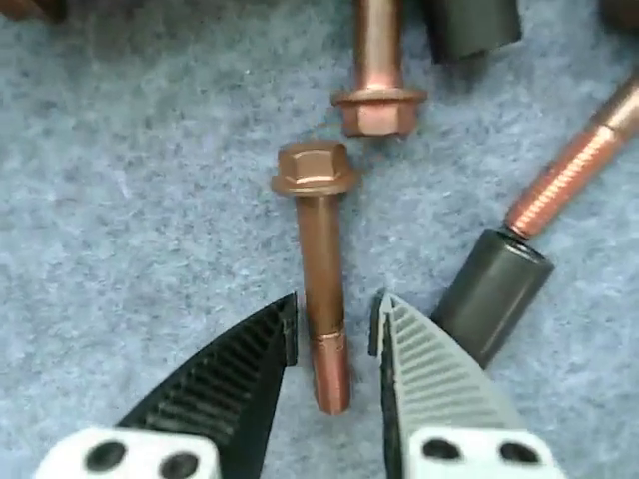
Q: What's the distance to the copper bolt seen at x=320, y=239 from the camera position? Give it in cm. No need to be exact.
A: 10 centimeters
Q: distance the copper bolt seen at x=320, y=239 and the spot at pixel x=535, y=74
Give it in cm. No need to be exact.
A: 6 centimeters
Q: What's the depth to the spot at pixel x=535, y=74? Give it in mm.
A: 101 millimeters
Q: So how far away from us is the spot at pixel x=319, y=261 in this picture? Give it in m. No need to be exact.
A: 0.11 meters
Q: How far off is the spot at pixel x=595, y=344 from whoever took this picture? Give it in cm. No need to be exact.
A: 12 centimeters
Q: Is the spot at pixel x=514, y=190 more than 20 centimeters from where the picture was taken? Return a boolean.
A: false
